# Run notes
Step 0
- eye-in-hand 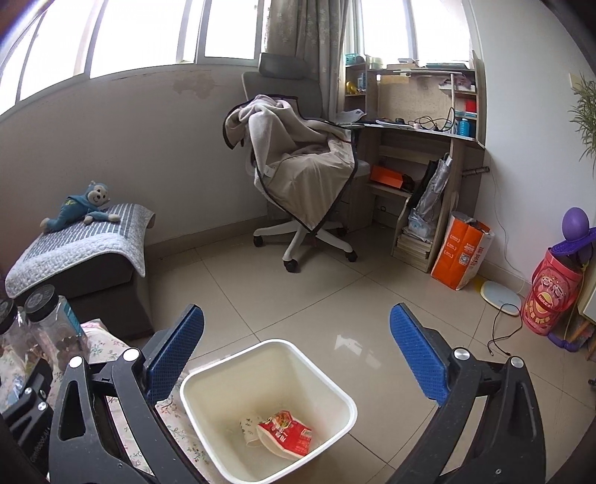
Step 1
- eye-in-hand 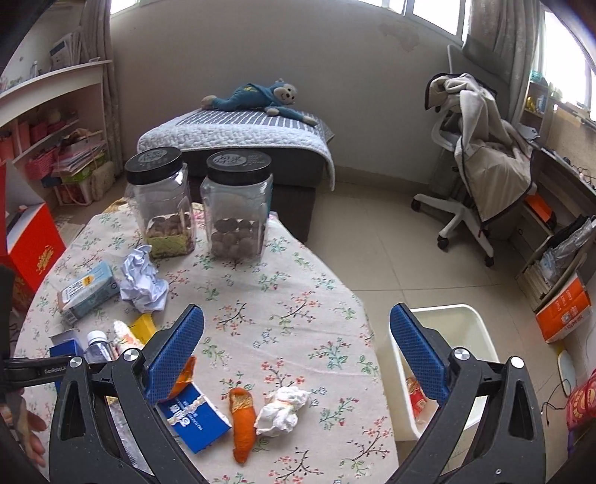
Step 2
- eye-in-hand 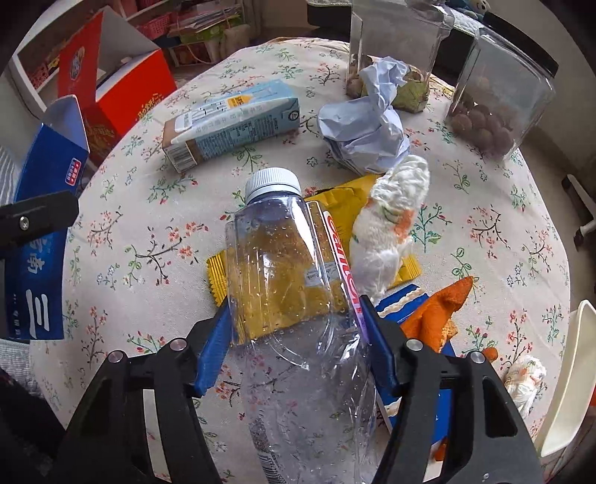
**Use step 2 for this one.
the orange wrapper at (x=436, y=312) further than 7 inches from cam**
No

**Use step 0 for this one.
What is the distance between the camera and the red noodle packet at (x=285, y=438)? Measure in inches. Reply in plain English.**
It's 13.9 inches away.

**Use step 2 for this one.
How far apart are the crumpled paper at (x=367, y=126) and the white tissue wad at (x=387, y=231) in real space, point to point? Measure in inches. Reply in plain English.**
About 3.4 inches, straight-line.

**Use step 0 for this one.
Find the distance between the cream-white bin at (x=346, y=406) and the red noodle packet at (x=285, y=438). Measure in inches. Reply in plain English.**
Close to 8.0 inches.

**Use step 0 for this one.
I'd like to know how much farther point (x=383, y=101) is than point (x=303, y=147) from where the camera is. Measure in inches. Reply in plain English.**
13.8 inches behind.

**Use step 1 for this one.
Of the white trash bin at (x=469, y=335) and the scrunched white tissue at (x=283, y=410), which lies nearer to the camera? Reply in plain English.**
The scrunched white tissue is closer.

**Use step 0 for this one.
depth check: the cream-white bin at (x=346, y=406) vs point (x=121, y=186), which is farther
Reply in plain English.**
Probably point (x=121, y=186).

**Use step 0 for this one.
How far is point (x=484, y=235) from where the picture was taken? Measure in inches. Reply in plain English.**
The depth is 30.2 inches.

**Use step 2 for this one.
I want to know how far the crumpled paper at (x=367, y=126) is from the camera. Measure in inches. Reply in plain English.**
The camera is 5.8 inches from the crumpled paper at (x=367, y=126).

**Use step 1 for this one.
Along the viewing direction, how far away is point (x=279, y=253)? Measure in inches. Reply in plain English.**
That's 15.4 inches.

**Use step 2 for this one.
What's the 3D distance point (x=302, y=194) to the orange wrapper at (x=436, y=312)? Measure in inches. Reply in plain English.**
Straight line: 4.7 inches.

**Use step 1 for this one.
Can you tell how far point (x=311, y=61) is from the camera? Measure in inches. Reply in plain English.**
The camera is 32.6 inches from point (x=311, y=61).

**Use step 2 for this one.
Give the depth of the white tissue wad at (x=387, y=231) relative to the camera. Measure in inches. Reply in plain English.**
I'd estimate 4.3 inches.

